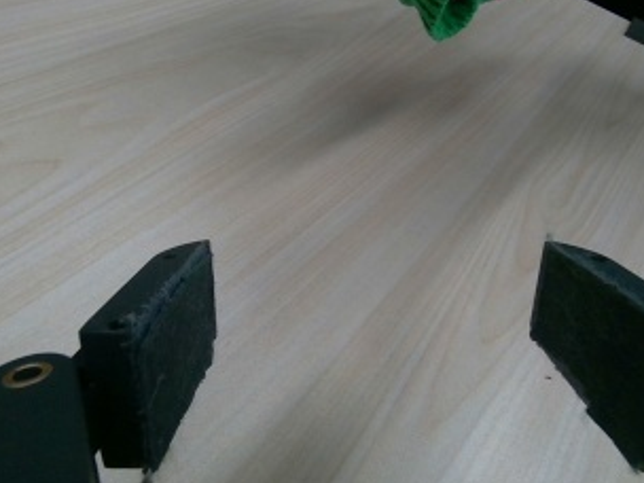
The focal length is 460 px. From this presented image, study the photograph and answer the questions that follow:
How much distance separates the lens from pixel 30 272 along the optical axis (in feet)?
0.498

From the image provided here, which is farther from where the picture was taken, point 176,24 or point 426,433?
point 176,24

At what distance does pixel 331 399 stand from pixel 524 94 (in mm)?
236

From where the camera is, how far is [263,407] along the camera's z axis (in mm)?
139

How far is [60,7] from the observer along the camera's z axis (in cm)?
24.4

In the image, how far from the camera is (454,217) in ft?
0.674

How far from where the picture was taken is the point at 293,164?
0.678ft

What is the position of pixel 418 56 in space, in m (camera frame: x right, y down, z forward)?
(0.061, -0.117, 0.287)

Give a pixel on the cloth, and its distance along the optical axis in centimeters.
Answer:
(441,11), 15.1 centimeters

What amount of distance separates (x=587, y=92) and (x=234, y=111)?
24.0cm

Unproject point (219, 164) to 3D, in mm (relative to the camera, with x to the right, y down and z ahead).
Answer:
(-44, -33, 198)

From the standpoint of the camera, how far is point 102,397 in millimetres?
68

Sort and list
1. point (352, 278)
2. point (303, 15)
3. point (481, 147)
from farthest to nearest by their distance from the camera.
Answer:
1. point (303, 15)
2. point (481, 147)
3. point (352, 278)

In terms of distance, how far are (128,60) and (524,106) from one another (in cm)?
22.4

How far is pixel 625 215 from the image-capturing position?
0.756ft

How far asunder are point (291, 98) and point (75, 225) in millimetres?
121

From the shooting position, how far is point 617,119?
0.951 feet

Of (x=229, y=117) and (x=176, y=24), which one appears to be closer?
(x=229, y=117)
